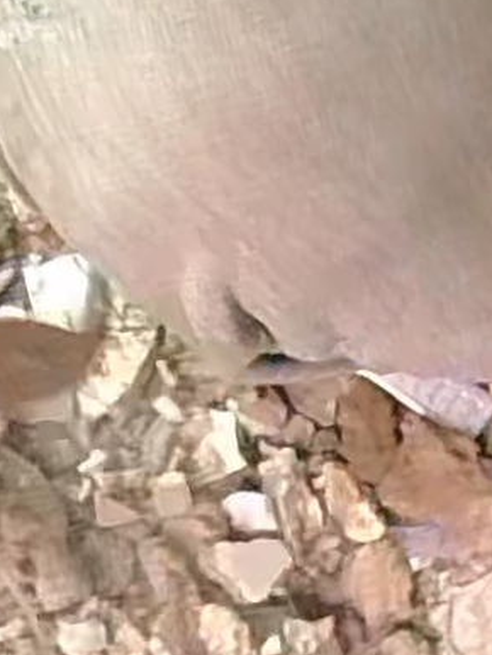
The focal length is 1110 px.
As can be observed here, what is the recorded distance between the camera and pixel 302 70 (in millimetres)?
183

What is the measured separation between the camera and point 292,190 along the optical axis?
192mm

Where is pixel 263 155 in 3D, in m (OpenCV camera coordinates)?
(0.003, -0.028, 0.188)

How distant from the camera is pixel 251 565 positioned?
531mm

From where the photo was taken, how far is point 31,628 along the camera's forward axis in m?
0.503

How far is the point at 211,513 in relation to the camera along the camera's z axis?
0.528 meters

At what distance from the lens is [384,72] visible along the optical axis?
188 millimetres

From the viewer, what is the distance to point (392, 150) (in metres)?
0.195

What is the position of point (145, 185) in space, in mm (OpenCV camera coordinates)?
(-18, -24, 195)

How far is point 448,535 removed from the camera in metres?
0.558

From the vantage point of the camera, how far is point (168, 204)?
0.195 m

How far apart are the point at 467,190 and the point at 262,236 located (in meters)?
0.039

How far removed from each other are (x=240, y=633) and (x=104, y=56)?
37.1 cm

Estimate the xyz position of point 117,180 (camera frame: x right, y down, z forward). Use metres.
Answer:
(-0.023, -0.026, 0.197)

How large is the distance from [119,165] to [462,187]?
0.202 ft
